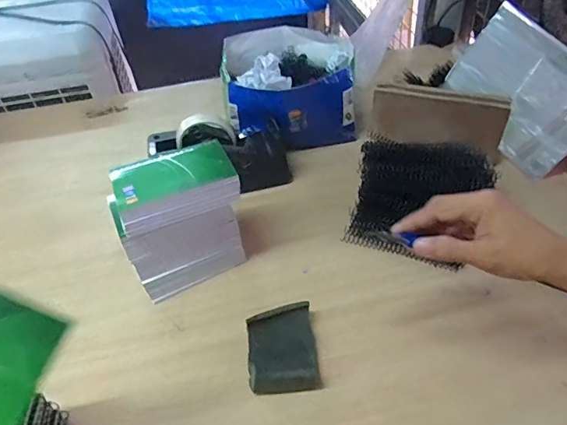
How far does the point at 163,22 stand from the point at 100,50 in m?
1.106

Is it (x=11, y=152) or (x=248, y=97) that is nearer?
(x=248, y=97)

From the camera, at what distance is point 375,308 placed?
1.797 ft

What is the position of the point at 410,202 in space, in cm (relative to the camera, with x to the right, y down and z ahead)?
(17.0, -1.3, 59.1)

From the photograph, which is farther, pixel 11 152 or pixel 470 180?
pixel 11 152

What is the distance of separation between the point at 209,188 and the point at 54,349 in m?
0.231

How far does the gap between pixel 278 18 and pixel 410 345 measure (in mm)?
2036

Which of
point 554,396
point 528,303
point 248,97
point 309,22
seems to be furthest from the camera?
point 309,22

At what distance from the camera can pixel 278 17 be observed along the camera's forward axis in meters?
2.197

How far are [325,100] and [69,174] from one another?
18.18 inches

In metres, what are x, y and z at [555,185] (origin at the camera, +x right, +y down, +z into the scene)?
(0.428, -0.042, 0.694)

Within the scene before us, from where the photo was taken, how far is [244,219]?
0.654 meters

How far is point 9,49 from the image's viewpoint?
0.904m

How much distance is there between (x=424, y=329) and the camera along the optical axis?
52.2 centimetres

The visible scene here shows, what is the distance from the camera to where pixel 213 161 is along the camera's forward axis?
51.4 centimetres

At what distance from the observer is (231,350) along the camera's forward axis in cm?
51.2

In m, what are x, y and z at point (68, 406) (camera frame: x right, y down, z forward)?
(-0.226, 0.204, 0.469)

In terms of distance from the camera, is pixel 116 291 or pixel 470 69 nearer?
pixel 116 291

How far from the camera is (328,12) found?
85.00 inches

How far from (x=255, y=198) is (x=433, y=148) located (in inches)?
10.58

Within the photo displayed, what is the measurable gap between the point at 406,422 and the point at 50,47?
941 mm

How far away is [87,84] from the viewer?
3.171 feet

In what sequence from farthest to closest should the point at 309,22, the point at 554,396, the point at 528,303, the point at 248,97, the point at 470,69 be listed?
the point at 309,22
the point at 470,69
the point at 248,97
the point at 528,303
the point at 554,396
